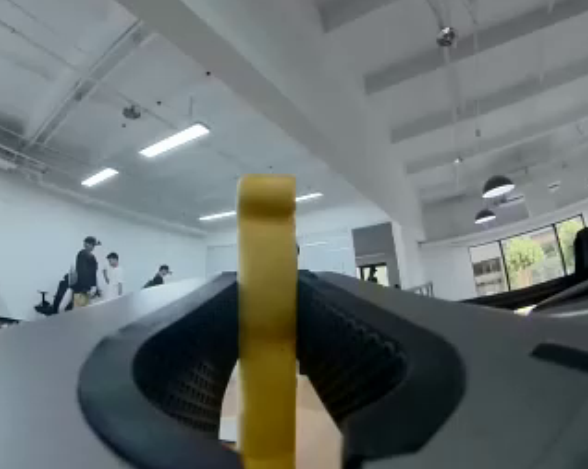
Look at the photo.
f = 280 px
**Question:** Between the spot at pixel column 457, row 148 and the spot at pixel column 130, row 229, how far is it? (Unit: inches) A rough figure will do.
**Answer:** 302

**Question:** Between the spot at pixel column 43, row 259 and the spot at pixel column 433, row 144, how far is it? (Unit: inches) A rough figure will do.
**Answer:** 329

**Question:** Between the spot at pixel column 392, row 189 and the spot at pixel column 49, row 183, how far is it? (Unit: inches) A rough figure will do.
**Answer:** 255

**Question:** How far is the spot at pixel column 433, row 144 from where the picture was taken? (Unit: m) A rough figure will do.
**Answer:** 5.30

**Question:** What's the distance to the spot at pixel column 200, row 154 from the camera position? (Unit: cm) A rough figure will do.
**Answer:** 514

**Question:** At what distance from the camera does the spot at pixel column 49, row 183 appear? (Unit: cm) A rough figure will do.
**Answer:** 444

